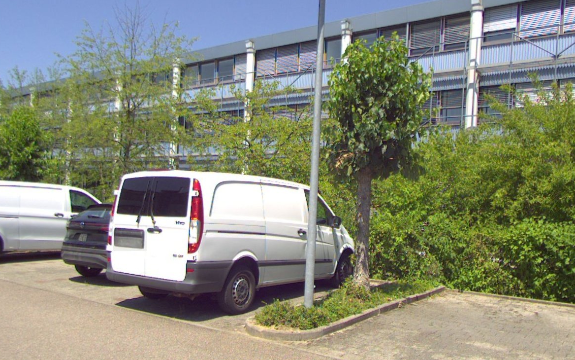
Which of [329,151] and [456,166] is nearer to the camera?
[329,151]

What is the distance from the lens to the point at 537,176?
9113 mm

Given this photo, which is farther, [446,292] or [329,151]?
[446,292]

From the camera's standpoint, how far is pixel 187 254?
19.5 ft

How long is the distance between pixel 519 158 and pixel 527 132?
1.59 ft

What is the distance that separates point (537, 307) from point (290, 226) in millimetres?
3981

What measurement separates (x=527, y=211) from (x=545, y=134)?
5.10ft

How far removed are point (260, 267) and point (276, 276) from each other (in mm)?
600

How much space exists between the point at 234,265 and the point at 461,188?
5.77m

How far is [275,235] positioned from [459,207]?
18.5 ft

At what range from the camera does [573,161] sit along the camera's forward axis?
30.5ft

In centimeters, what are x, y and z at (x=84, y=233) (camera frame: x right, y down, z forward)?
(-363, 92, 852)

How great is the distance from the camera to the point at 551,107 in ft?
30.7

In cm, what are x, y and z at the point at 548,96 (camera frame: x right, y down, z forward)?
(481, -146, 921)

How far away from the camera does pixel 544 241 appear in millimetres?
8423

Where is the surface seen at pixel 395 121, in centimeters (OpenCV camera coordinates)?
(157, -82, 719)

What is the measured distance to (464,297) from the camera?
8.17 meters

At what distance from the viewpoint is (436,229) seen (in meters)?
9.88

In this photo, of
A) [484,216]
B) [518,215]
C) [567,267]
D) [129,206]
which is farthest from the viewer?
[484,216]

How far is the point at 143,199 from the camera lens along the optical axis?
250 inches

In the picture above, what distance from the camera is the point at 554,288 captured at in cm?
853

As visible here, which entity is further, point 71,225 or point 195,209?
point 71,225

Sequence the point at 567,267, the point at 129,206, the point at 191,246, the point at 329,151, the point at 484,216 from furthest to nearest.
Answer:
the point at 484,216
the point at 567,267
the point at 329,151
the point at 129,206
the point at 191,246
